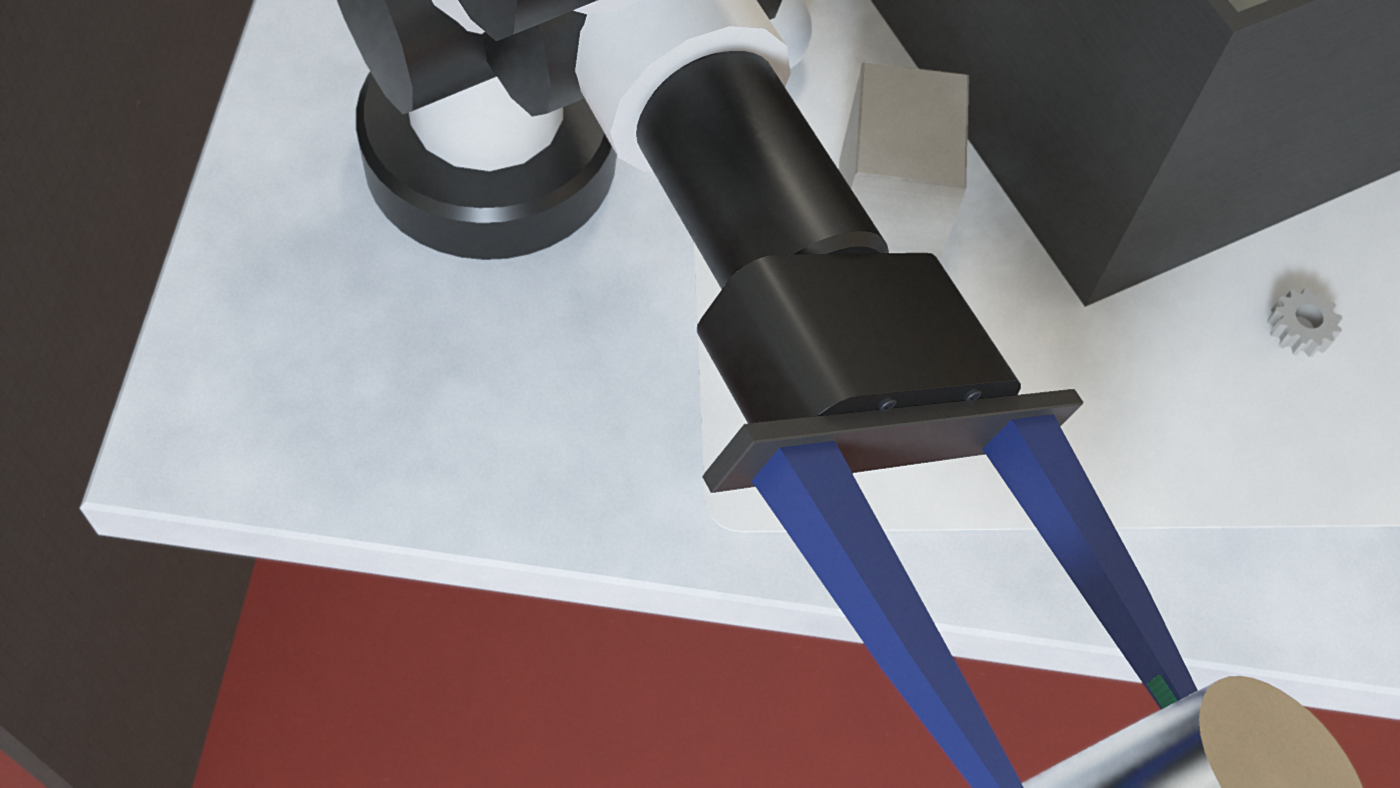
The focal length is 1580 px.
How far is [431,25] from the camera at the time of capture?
0.526 meters

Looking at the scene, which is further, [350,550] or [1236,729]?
[350,550]

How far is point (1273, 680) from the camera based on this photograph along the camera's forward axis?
58.7cm

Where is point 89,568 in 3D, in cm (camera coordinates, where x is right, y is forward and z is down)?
(-37.2, 96.1, 10.6)

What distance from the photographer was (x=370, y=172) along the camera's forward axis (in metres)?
0.630

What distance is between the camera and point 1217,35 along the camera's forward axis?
1.672 feet

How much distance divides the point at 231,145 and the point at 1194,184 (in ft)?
1.283

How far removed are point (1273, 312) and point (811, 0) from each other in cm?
24.6

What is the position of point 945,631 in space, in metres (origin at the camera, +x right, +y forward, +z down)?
(0.091, 0.585, 0.088)

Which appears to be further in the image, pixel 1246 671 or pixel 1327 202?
pixel 1327 202

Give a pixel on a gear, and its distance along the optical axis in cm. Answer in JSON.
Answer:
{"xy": [1299, 332], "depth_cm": 64.1}

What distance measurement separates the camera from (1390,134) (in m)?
0.650

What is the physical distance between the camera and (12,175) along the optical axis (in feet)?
2.575

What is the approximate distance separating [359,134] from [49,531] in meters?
0.394

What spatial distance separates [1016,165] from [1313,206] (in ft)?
0.444

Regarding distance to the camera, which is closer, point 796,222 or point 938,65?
point 796,222

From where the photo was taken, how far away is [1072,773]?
1.238ft

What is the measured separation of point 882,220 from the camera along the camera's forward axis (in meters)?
0.620
